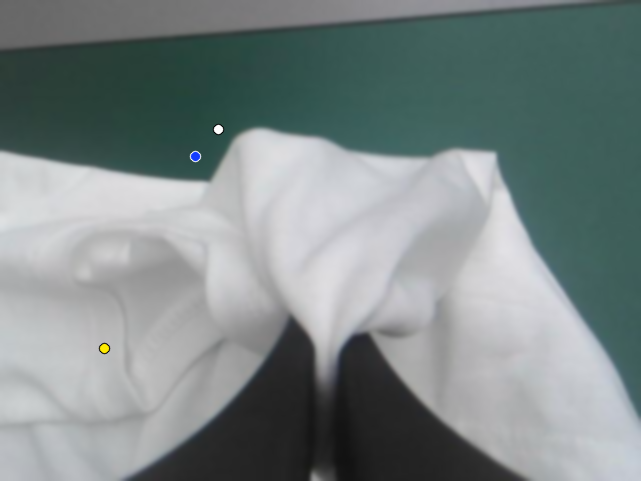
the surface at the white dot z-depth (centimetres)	29.0
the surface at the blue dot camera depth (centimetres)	28.7
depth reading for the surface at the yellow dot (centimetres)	24.2
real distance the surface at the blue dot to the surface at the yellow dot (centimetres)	11.3
